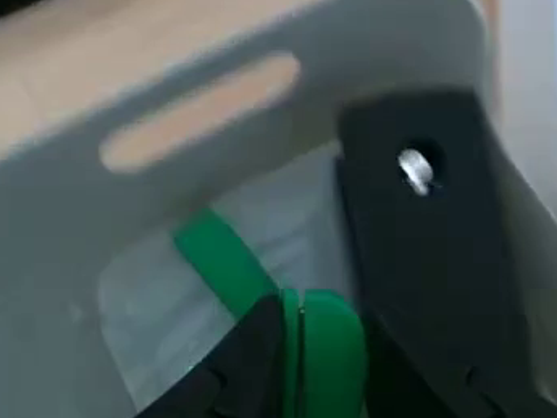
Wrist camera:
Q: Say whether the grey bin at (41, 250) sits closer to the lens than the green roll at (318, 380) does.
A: nope
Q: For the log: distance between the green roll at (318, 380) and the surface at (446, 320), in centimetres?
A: 5.4 centimetres
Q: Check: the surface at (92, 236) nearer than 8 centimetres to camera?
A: nope
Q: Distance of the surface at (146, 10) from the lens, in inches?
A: 8.9 inches
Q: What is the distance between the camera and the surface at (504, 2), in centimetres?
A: 22.5 centimetres
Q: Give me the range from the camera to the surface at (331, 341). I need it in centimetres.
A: 9.0 centimetres
